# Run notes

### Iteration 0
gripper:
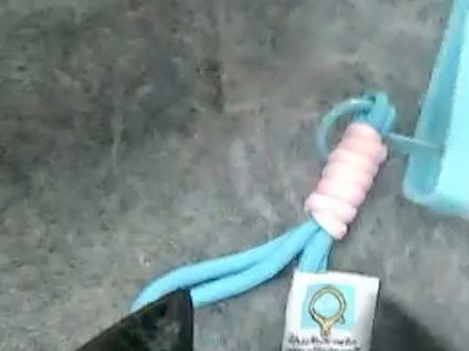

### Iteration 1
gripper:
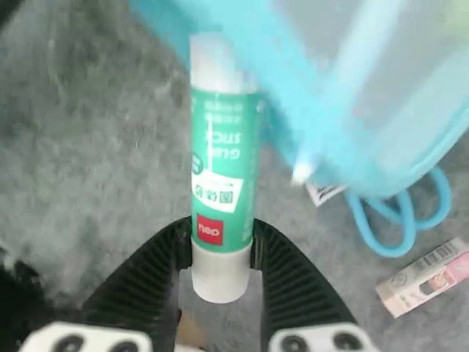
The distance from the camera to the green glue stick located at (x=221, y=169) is 0.102 m.
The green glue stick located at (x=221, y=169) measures 0.021 m across.
